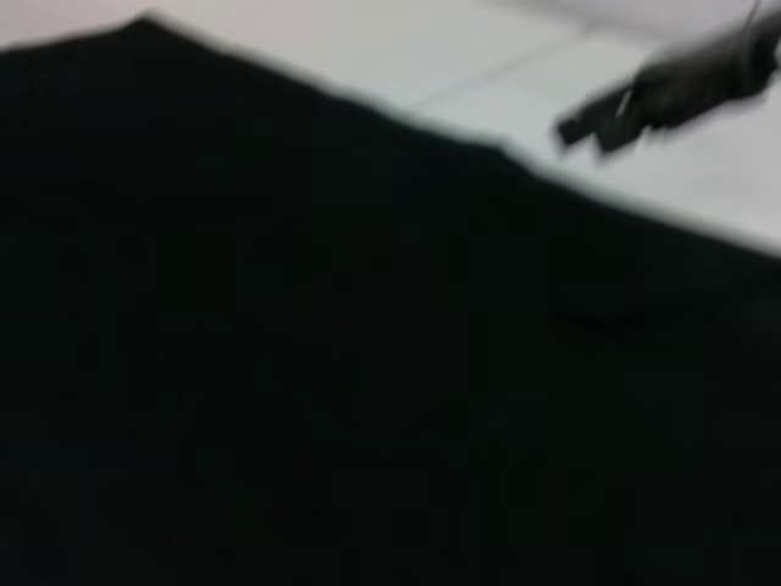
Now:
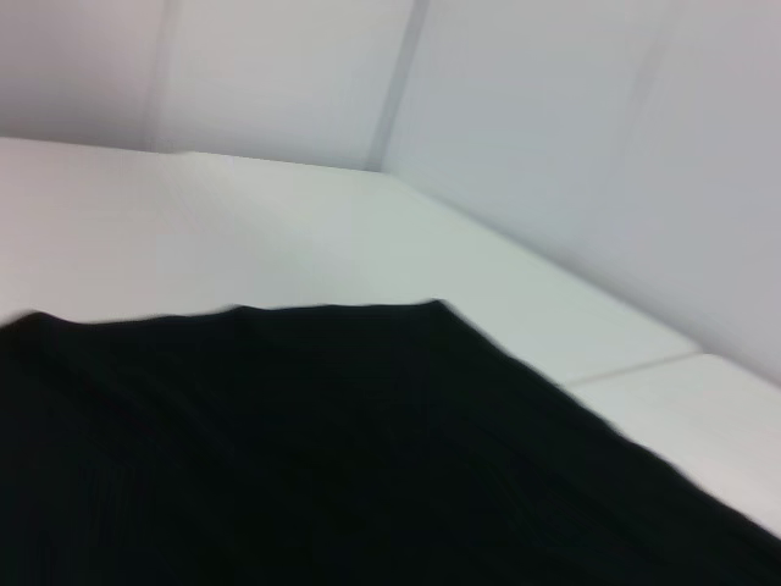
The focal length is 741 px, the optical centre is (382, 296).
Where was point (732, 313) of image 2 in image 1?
out of view
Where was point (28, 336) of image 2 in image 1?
out of view
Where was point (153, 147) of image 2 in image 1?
out of view
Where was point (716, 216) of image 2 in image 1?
out of view
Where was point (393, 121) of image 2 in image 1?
out of view
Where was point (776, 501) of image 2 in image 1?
[652, 160]
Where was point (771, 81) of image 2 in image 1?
out of view
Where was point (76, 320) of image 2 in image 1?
out of view
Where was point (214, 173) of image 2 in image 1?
out of view
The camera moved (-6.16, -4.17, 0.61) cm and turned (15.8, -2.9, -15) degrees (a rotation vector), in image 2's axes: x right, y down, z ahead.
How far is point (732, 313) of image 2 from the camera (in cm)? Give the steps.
Same point in image 1: out of view, so can't triangulate
Depth ≈ 91.7 cm
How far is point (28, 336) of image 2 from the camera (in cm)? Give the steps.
Same point in image 1: out of view, so can't triangulate
Depth ≈ 47.4 cm
